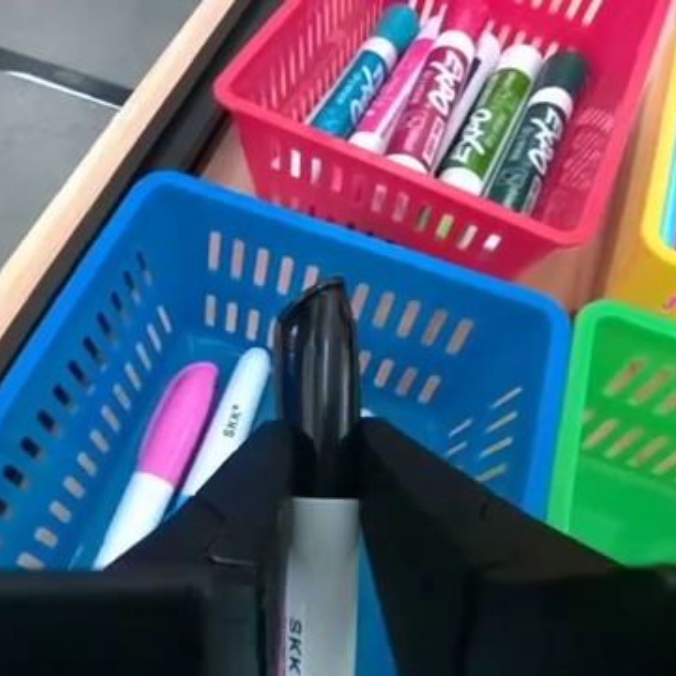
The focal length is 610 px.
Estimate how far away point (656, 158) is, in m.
0.17
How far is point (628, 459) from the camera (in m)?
0.18
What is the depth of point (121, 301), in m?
0.16
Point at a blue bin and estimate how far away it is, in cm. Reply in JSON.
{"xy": [104, 357], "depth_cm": 15.5}
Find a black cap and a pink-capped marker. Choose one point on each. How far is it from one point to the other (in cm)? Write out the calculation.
Black cap: pixel (316, 367), depth ≈ 10.2 cm
Pink-capped marker: pixel (160, 451), depth ≈ 16.7 cm
Difference in the image plane ≈ 4.6 cm
Depth difference = 16.7 - 10.2 = 6.5 cm
Total distance = sqrt(difference in the image plane^2 + depth difference^2) = sqrt(4.6^2 + 6.5^2) = 8.0 cm
